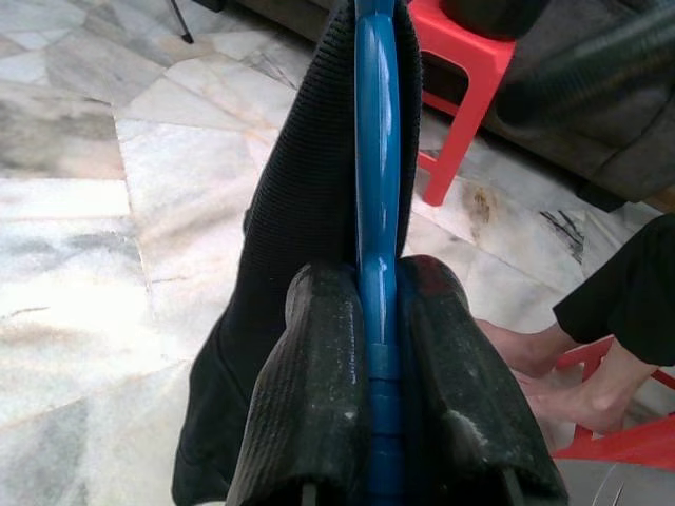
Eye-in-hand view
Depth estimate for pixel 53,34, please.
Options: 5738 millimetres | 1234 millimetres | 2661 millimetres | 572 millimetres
1234 millimetres
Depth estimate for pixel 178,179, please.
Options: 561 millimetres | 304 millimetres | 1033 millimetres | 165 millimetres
1033 millimetres
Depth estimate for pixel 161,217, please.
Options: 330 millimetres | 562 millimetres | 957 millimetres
957 millimetres
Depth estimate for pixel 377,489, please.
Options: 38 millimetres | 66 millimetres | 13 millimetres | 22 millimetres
66 millimetres
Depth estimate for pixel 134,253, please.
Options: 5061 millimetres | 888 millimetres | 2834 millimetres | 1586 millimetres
888 millimetres
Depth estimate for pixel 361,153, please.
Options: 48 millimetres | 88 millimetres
88 millimetres
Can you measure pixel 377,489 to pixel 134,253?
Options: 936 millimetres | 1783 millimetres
936 millimetres
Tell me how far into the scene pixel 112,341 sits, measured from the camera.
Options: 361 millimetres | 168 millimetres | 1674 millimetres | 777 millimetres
777 millimetres
